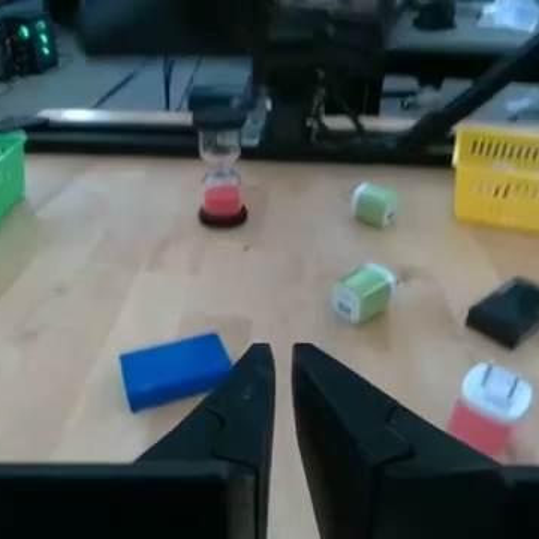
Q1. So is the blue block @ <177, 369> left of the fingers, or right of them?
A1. left

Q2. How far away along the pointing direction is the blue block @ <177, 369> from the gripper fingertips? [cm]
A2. around 14.6 cm

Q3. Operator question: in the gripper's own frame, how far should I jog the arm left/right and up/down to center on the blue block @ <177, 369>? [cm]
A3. left: 4.2 cm / down: 9.1 cm

